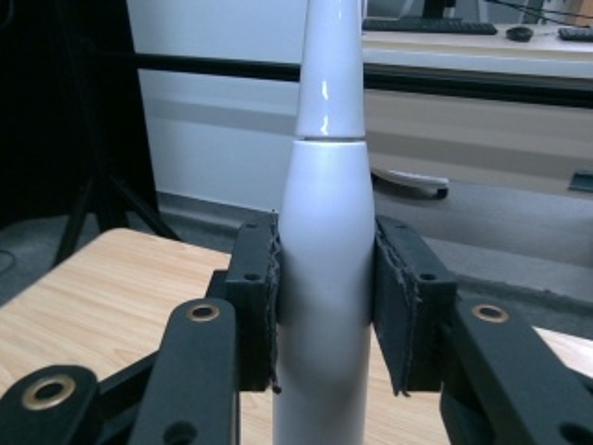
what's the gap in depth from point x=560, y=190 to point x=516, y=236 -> About 0.38 meters further away.
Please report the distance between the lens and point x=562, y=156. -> About 1.21 meters from the camera.
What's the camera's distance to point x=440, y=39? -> I'd say 1.21 meters.
